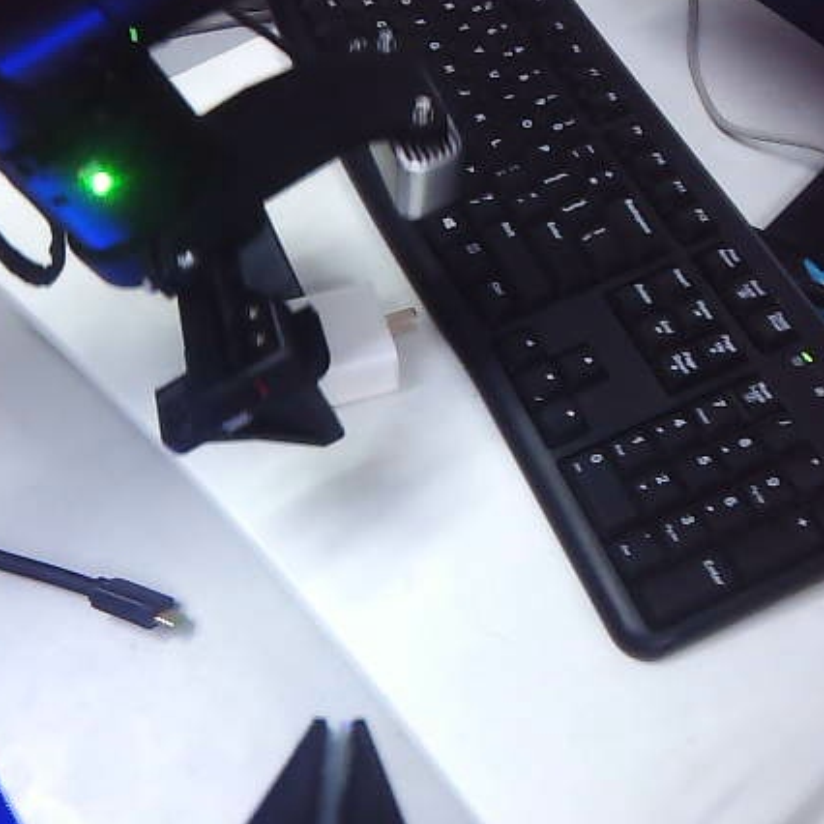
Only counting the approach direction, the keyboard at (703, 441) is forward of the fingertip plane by 23.9 centimeters.
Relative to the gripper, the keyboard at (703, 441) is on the right.
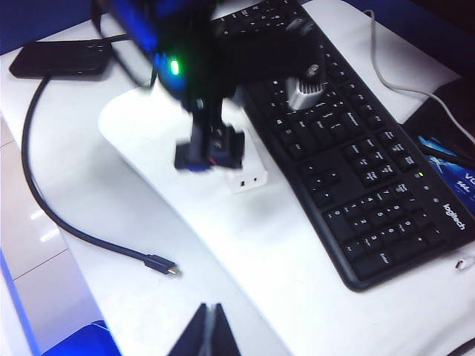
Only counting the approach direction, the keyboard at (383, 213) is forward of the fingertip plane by 22.4 centimeters.
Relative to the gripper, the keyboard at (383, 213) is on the right.
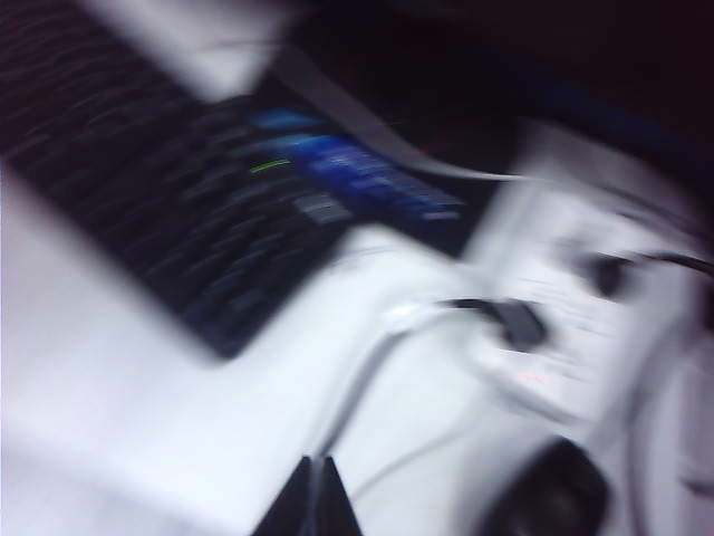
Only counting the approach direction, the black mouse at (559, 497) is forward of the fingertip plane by 13.3 centimeters.
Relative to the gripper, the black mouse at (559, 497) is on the right.
